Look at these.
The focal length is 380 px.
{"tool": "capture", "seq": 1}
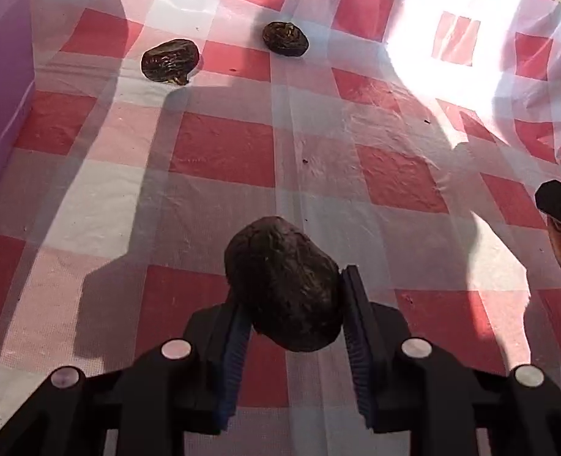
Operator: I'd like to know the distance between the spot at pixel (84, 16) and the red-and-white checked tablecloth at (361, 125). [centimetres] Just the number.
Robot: 24.6
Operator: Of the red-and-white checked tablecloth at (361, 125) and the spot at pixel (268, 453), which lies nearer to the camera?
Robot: spot at pixel (268, 453)
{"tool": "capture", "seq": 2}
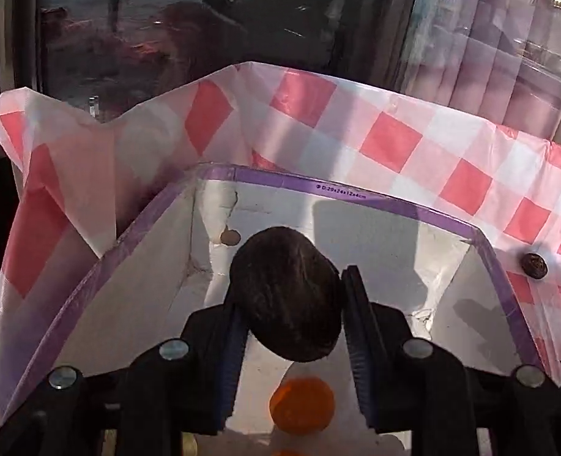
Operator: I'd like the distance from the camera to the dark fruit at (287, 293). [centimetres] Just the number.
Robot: 9.2
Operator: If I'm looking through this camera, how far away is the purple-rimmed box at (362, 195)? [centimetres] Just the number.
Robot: 29.4
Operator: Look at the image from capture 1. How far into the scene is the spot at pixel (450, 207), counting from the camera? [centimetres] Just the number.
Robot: 22.8
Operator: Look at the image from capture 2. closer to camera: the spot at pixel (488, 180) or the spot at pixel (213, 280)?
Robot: spot at pixel (213, 280)
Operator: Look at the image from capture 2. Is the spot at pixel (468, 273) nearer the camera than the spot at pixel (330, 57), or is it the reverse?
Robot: spot at pixel (468, 273)
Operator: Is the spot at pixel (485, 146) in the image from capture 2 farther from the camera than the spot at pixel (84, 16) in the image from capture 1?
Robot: Yes.
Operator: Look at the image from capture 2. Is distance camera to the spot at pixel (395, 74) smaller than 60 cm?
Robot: Yes.
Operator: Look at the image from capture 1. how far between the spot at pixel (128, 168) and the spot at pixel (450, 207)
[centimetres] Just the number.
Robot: 19.6
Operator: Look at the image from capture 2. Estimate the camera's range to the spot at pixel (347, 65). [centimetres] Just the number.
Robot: 45.1
